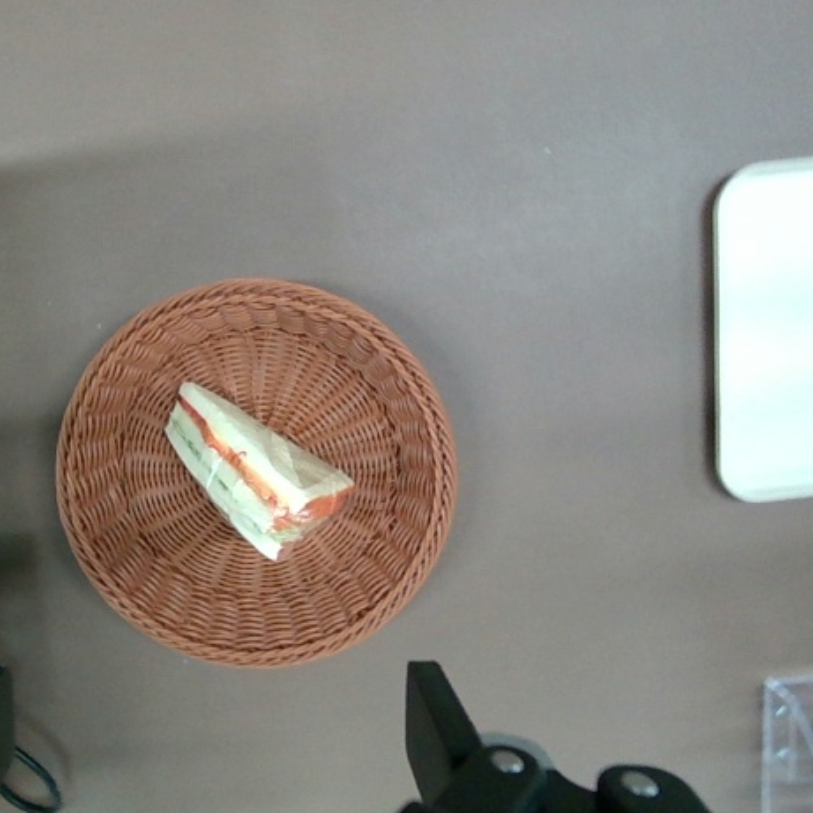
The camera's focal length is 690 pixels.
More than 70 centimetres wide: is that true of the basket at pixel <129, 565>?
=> No
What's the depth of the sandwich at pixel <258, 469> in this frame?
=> 47.2 centimetres
